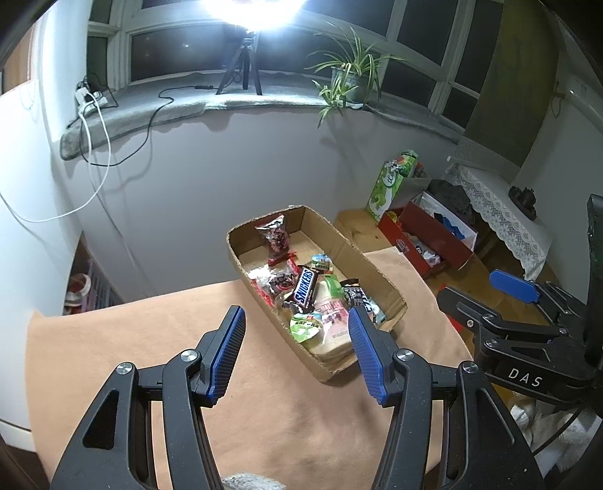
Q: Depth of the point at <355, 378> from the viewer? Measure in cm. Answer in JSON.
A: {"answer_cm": 28.5}
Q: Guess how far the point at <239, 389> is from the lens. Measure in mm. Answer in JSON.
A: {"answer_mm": 252}
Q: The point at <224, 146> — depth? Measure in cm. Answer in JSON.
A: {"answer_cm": 55.5}
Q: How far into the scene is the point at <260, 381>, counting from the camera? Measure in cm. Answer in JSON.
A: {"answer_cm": 26.5}
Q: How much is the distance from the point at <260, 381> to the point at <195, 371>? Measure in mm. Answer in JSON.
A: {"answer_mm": 228}
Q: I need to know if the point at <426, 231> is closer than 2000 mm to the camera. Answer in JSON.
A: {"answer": true}
